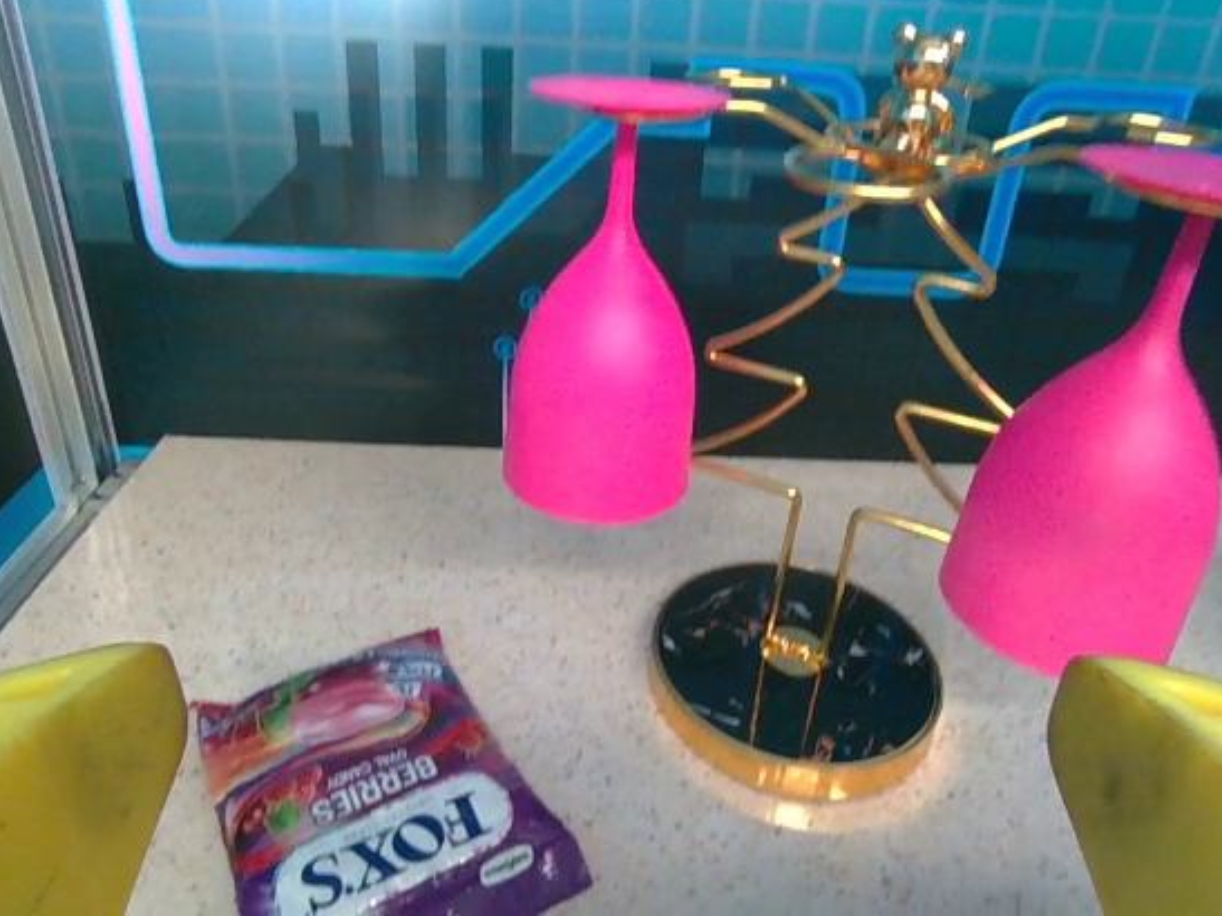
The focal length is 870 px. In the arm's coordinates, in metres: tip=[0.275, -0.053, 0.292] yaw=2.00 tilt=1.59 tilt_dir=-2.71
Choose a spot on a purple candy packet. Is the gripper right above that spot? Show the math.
Purple candy packet: pixel (367, 794)
Going straight down, the gripper lands: below the picture
Error right in the picture ≈ -0.088 m
Error up in the picture ≈ 0.182 m
Picture right, in the arm's axes = (cos(yaw), sin(yaw)) = (cos(2.00), sin(2.00)) = (-0.416, 0.909)
Picture up, in the arm's axes = (-sin(yaw), cos(yaw)) = (-0.909, -0.416)
Move = error right · picture right + error up · picture up = -0.088 · (-0.416, 0.909) + 0.182 · (-0.909, -0.416) = (-0.129, -0.156) m
Goal = tip + move = (0.275, -0.053) + (-0.129, -0.156) = (0.146, -0.209) m
Distance to move = √((-0.129)² + (-0.156)²) = 0.202 m
Lined up (within 0.02 m)? 0.202 ≥ 0.02, so no
